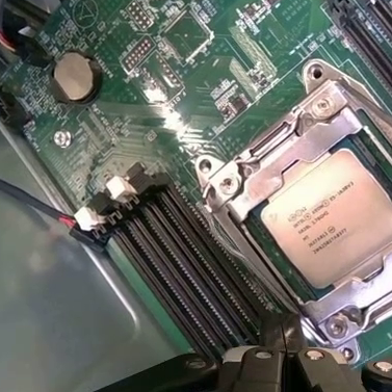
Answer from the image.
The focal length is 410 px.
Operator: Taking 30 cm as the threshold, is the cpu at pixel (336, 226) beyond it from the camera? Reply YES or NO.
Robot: NO
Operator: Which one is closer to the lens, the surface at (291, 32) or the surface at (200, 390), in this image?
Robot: the surface at (200, 390)
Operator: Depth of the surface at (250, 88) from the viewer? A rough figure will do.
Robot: approx. 16 cm
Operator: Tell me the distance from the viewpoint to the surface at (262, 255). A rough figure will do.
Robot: approx. 16 cm
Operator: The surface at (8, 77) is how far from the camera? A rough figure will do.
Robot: approx. 20 cm
